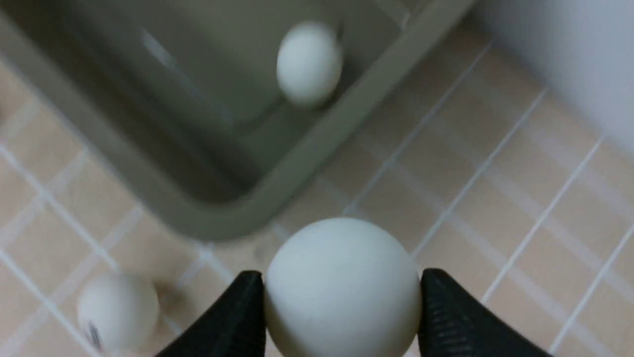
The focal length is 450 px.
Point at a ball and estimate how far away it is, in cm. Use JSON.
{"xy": [342, 296], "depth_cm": 8.8}
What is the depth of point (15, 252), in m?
0.261
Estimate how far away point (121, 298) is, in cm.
22.4
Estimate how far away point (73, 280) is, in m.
0.260
